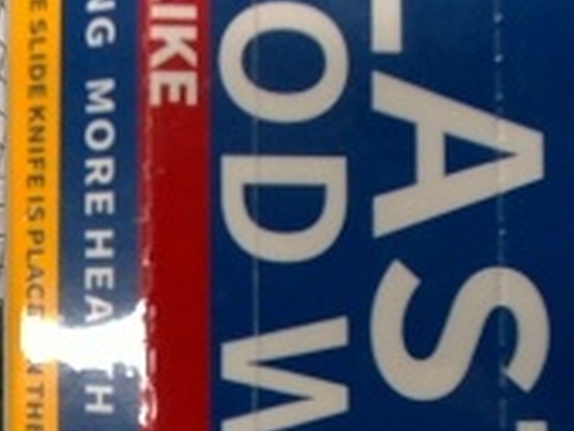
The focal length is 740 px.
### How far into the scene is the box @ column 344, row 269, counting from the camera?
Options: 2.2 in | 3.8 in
2.2 in

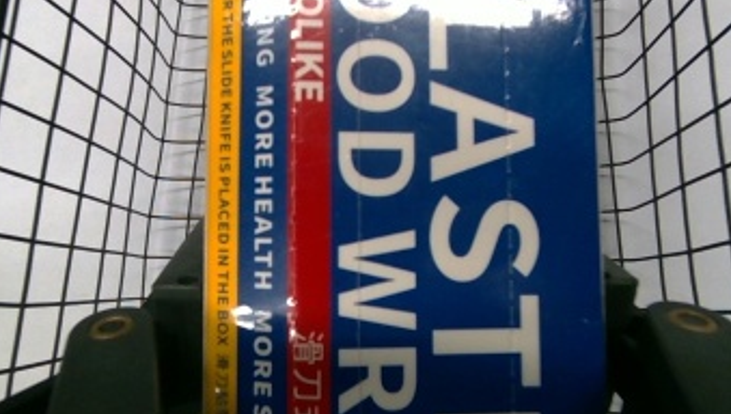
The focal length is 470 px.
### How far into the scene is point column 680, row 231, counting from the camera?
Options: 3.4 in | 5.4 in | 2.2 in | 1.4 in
5.4 in

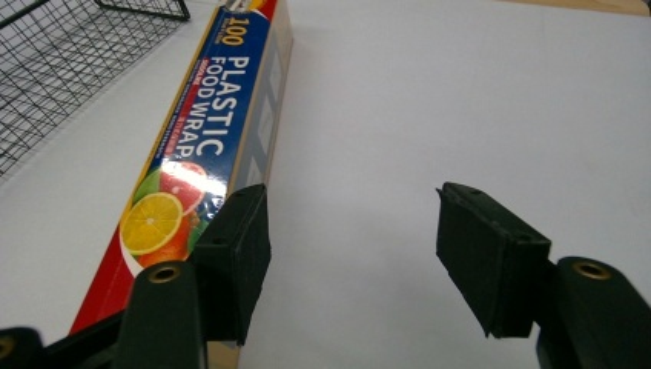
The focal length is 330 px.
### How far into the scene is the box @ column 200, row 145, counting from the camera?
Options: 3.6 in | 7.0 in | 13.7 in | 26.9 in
7.0 in

